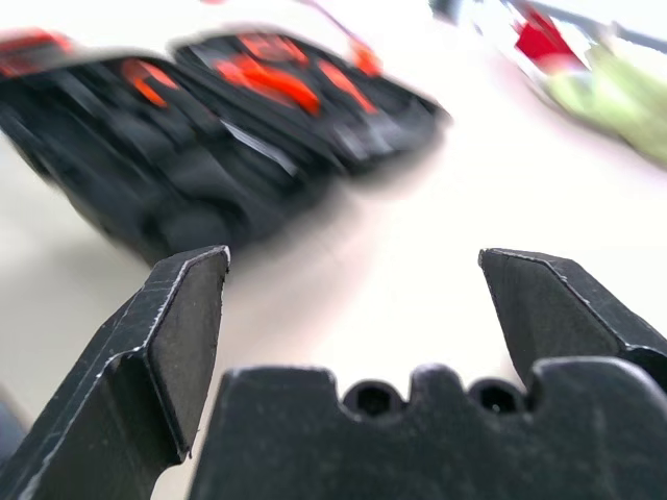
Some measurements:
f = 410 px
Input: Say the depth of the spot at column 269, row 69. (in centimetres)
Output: 36.0 cm
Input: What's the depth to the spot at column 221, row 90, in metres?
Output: 0.318 m
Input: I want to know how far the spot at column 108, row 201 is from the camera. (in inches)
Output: 8.4 in
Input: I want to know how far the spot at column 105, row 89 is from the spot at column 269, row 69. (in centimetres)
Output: 13.3 cm
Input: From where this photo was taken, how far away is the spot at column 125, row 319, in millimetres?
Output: 63 mm
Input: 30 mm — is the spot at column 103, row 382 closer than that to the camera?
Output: no
